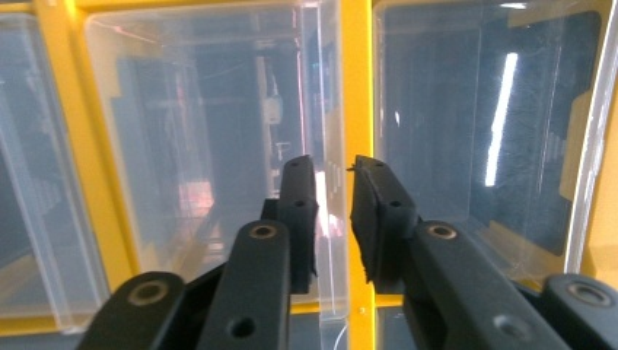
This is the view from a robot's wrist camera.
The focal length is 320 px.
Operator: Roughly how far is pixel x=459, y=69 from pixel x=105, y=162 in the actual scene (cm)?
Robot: Around 18.3cm.
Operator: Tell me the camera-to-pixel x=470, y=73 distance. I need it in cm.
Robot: About 18.4cm.
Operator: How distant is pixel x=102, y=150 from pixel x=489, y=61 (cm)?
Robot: Somewhere around 19.4cm.
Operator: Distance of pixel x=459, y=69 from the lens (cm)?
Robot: The depth is 18.4cm.
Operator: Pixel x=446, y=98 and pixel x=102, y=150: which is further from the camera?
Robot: Pixel x=446, y=98 sits farther back.
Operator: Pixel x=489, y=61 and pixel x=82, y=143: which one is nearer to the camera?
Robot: Going with pixel x=82, y=143.
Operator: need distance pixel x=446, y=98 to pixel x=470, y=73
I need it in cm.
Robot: ~1.8cm
